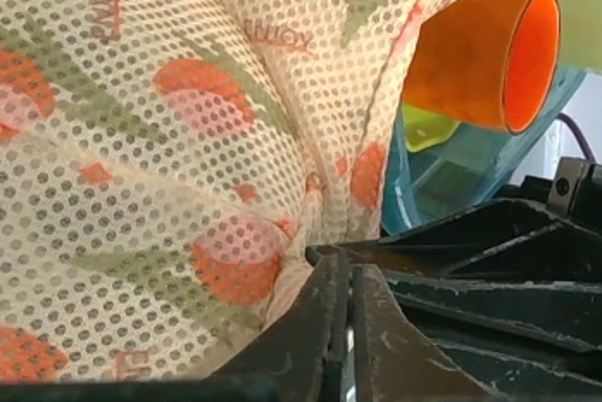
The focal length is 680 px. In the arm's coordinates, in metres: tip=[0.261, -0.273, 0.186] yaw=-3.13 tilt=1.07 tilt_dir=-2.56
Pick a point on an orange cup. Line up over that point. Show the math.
Orange cup: at (489, 52)
Spot straight below the gripper: (240, 233)
Offset right in the picture ≈ 0.247 m
Offset up in the picture ≈ 0.004 m
Picture right, in the arm's axes = (cos(yaw), sin(yaw)) = (cos(-3.13), sin(-3.13)) = (-1.000, -0.012)
Picture up, in the arm's axes = (-sin(yaw), cos(yaw)) = (0.012, -1.000)
Move = offset right × picture right + offset up × picture up = 0.247 × (-1.000, -0.012) + 0.004 × (0.012, -1.000) = (-0.247, -0.007) m
New position = tip + move = (0.261, -0.273) + (-0.247, -0.007) = (0.014, -0.280) m
Length of the move = √((-0.247)² + (-0.007)²) = 0.247 m
Lined up before the move (within 0.02 m)? 0.247 ≥ 0.02, so no
